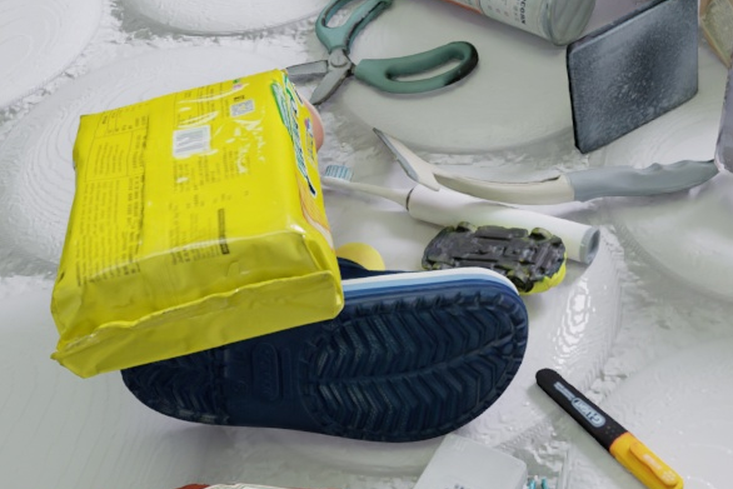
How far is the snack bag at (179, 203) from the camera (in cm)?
70.0
